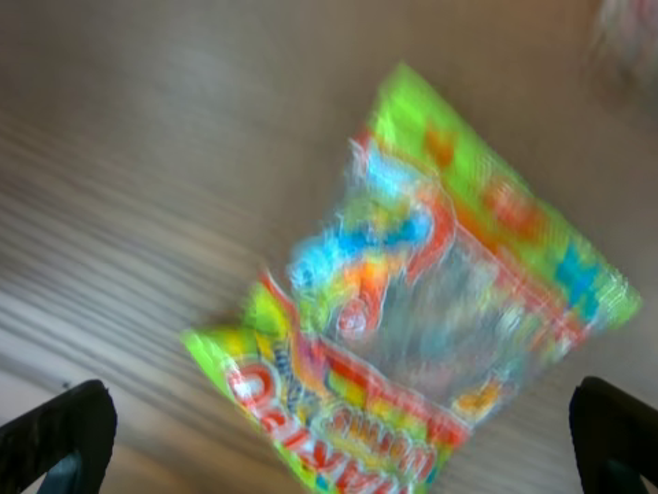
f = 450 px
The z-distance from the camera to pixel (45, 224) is 22.2 cm.
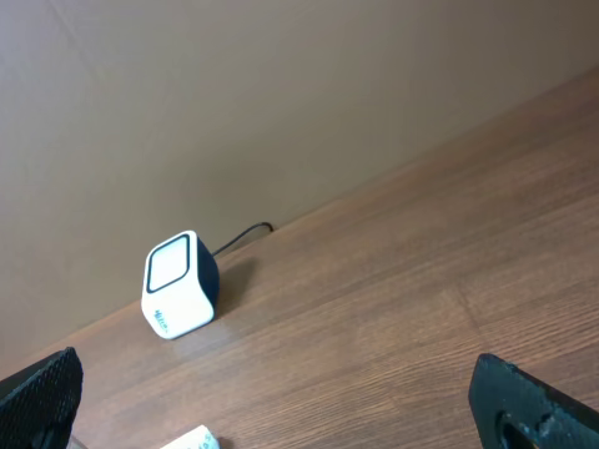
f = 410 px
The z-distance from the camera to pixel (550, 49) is 54.3 cm.
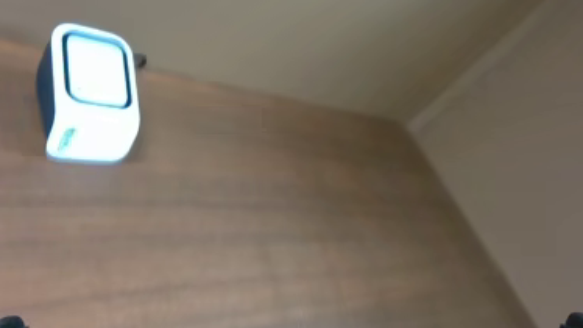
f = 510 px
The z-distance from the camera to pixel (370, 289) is 68.8 cm.
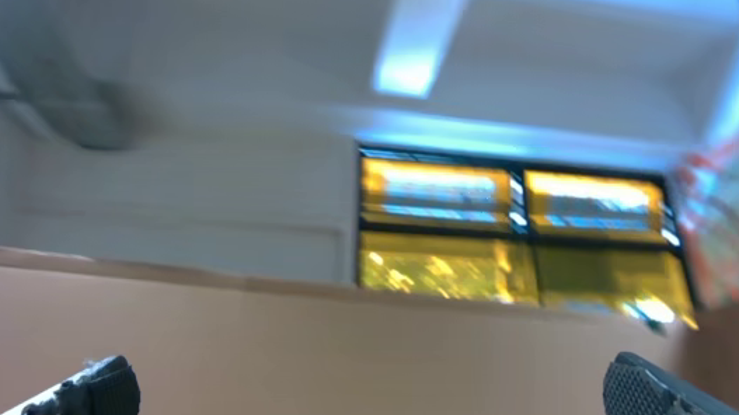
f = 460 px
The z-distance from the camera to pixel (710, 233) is 253.9 cm.
